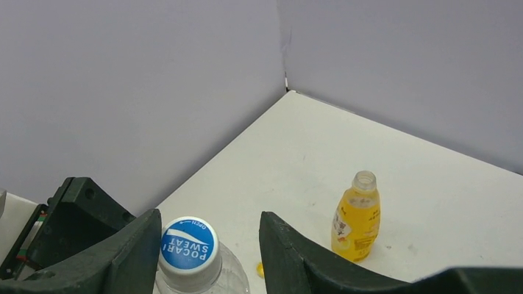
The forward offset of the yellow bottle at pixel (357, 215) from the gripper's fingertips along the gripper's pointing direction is 6.9 inches.
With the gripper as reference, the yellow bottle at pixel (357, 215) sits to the right.
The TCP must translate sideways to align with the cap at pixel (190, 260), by 0.3 inches left.
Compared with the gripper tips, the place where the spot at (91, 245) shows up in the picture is lower.
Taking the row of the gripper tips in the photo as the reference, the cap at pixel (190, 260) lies below it.
